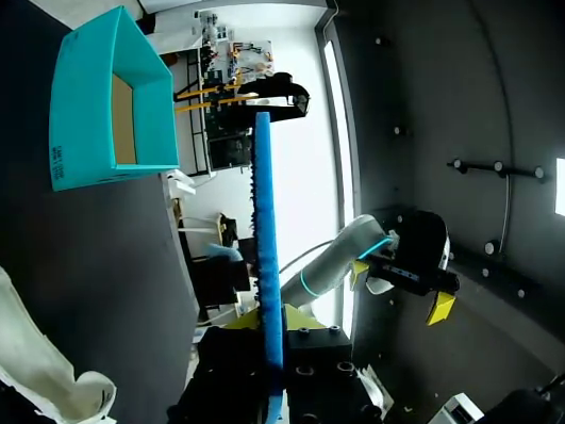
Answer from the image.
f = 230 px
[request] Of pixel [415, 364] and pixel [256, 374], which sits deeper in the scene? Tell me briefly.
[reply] pixel [415, 364]
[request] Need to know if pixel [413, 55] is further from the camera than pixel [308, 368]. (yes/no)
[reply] Yes.
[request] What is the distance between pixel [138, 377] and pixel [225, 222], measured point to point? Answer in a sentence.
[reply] I get 2.42 metres.
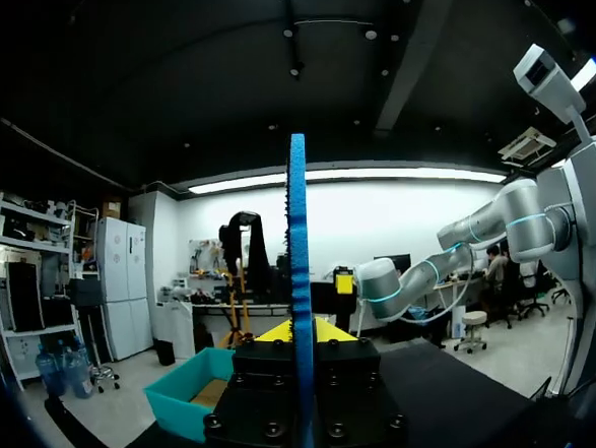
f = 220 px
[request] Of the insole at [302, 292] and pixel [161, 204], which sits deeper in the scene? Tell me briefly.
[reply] pixel [161, 204]
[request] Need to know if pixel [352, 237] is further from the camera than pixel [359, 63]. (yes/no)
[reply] Yes.
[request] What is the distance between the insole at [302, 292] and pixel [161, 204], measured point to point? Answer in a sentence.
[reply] I get 3.81 metres.
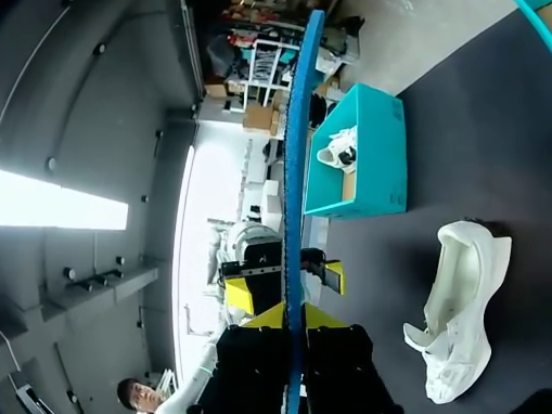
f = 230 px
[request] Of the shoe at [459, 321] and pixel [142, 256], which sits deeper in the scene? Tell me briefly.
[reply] pixel [142, 256]
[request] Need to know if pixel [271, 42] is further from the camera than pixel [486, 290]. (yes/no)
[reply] Yes.
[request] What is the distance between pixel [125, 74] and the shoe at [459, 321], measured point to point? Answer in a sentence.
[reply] I get 4.12 metres.
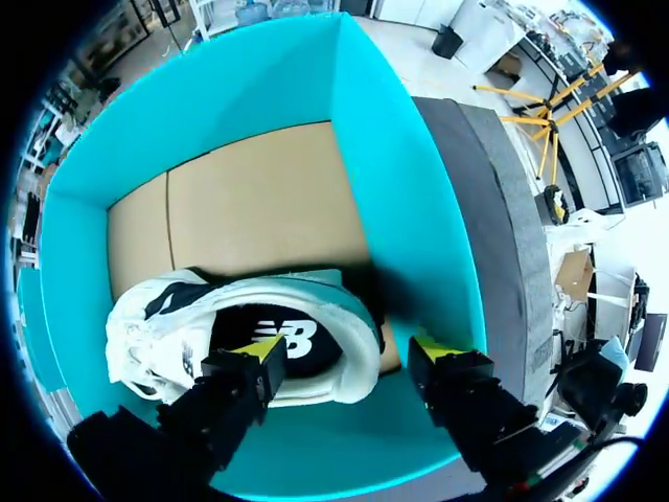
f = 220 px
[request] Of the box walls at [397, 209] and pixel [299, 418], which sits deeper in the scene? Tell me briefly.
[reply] pixel [299, 418]
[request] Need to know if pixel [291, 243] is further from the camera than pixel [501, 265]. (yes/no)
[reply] No.
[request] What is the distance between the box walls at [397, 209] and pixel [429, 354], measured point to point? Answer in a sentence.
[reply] I get 0.08 metres.
